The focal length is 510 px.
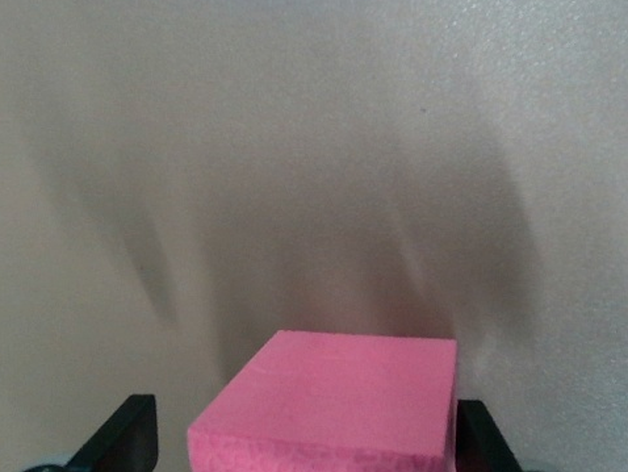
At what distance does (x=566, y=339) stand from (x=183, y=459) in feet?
0.489

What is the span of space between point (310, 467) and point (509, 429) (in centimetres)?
7.9

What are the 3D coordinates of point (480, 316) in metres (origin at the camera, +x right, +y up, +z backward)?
(0.052, -0.025, -0.156)

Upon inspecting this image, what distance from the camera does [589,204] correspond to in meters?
0.140

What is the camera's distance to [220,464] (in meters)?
0.124

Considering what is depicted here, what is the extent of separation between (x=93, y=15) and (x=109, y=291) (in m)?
0.096

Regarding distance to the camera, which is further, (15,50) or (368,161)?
(15,50)

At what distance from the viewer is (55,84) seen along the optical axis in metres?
0.180

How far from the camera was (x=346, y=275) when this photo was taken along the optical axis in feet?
0.542

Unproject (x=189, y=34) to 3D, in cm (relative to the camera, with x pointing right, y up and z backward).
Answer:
(-3.9, 6.4, -16.2)

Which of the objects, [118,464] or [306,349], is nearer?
[118,464]

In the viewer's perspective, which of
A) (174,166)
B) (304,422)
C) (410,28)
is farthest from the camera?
(174,166)

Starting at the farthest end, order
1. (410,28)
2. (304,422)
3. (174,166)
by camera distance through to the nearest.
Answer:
1. (174,166)
2. (410,28)
3. (304,422)

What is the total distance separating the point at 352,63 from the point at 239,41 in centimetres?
3.7

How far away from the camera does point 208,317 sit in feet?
0.603

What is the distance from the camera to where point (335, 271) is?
166mm

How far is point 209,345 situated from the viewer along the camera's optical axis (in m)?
0.186

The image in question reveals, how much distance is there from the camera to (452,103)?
0.144m

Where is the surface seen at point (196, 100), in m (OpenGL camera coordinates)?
(-0.038, 0.044, -0.167)

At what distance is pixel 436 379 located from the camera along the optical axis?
0.138 metres

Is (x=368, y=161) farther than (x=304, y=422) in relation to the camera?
Yes

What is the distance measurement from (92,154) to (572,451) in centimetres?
18.9

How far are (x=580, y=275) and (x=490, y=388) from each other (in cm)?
4.6
